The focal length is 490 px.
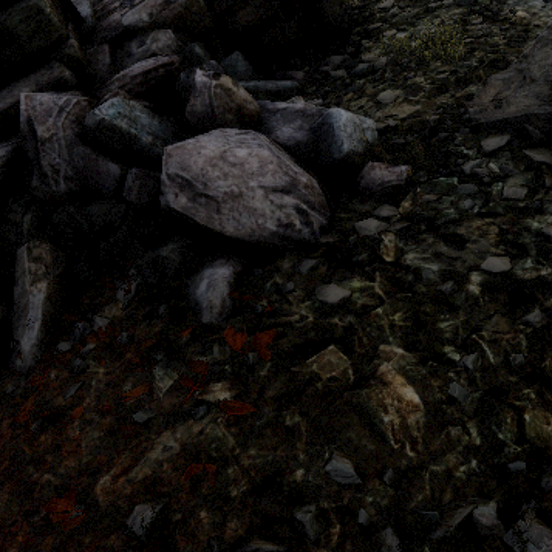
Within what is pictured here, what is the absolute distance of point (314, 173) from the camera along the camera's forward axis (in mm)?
2941

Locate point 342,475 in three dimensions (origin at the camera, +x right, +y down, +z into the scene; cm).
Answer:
(21, 64, 168)

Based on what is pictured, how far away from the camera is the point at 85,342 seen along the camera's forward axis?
2.43 meters

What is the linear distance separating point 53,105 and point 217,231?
5.04 ft

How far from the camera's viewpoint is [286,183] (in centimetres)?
263

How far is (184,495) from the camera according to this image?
176cm

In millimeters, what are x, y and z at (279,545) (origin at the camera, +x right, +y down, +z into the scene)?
(3, 791, 1550)

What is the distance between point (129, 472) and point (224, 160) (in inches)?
62.7

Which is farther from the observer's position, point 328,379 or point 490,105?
point 490,105

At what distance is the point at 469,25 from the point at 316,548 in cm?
442

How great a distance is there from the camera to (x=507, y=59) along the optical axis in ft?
12.1

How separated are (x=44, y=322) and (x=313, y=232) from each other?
146 cm

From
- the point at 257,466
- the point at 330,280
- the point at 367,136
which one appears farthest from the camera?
the point at 367,136

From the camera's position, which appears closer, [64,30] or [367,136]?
[367,136]

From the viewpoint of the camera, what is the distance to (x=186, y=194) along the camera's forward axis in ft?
8.57

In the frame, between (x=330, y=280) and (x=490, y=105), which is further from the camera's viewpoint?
(x=490, y=105)

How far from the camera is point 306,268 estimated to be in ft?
8.08

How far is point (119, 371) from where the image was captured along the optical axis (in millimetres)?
2240

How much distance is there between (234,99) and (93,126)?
3.01 feet

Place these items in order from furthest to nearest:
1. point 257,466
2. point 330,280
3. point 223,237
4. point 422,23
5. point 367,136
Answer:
point 422,23 > point 367,136 > point 223,237 > point 330,280 > point 257,466

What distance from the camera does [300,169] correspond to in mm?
2837

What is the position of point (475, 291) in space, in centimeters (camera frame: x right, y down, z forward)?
(84, 5, 216)

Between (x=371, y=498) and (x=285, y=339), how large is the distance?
2.41ft
